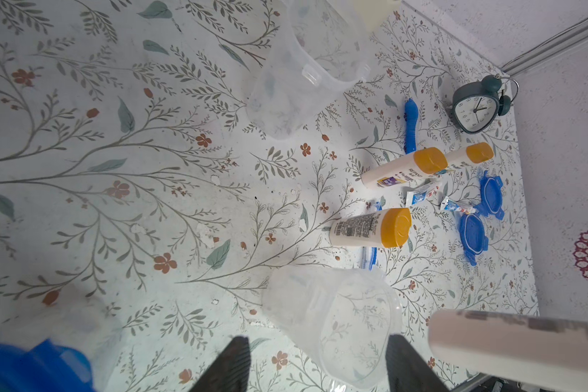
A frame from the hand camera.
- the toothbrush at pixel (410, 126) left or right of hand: right
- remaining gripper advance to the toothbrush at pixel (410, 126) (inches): 14.9
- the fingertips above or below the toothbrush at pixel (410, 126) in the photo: below
